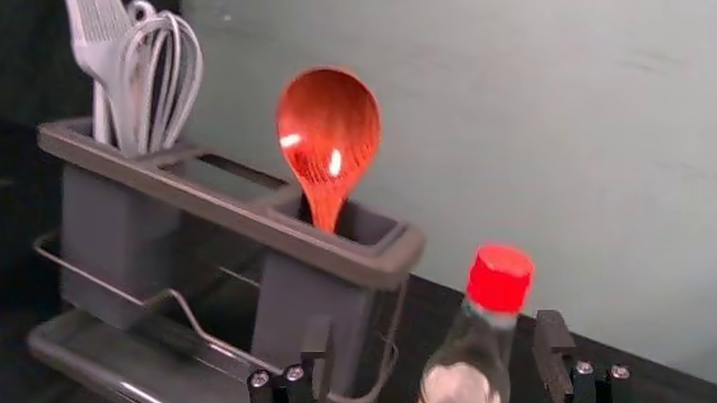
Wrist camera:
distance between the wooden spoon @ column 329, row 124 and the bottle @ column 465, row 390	15.8 cm
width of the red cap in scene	2.8 cm
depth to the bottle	24.5 cm
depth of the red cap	23.2 cm
